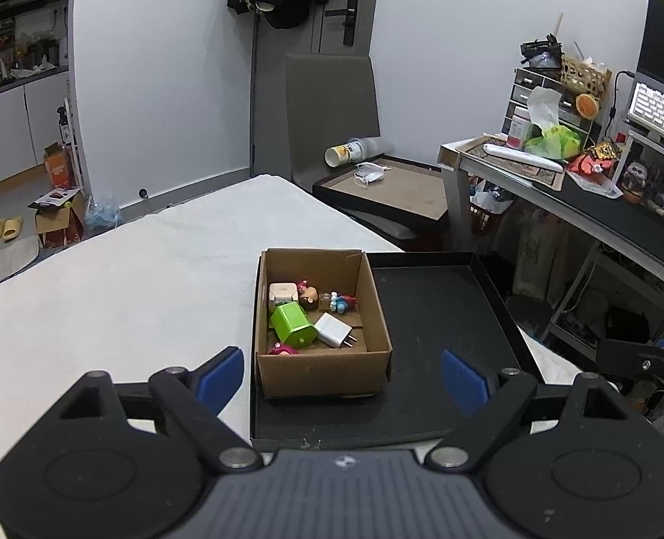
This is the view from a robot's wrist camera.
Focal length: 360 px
> From the camera's point of view, which is nearer: the black tray @ (435, 321) or the small open cardboard box @ (324, 369)?
small open cardboard box
> What distance is the grey chair @ (333, 112) from the camera at in cm? Leave out the unit.
110.9
> How far does the camera sit from the white plug adapter @ (333, 330) in cm? Leave out the unit.
51.4
> What depth would a depth sensor at the camera report for the white cube @ (282, 292) in cm? Leave out the unit.
53.3
> Checking: how far is the green block @ (292, 324) from my camera right now in cm? Leave out the unit.
48.1
> how far away is the white cube @ (282, 292) from the small open cardboard box @ (324, 369)
Give it in cm. Leave out the unit.
16.8
> From the viewpoint of this shot, is the white-covered bed @ (129, 292) under 20 cm away? Yes or no?
No.
